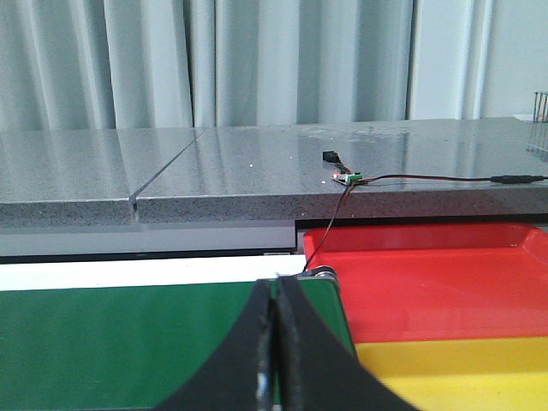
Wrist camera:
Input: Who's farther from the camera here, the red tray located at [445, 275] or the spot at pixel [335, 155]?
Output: spot at pixel [335, 155]
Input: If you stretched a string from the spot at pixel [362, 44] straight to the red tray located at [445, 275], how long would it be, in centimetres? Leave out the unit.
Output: 80.0
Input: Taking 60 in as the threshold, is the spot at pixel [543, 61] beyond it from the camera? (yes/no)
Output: No
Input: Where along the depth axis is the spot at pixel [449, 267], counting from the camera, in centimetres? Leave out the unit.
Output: 55.1
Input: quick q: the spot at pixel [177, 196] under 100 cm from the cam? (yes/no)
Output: Yes
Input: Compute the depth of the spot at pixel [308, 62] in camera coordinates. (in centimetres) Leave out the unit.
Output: 117.5
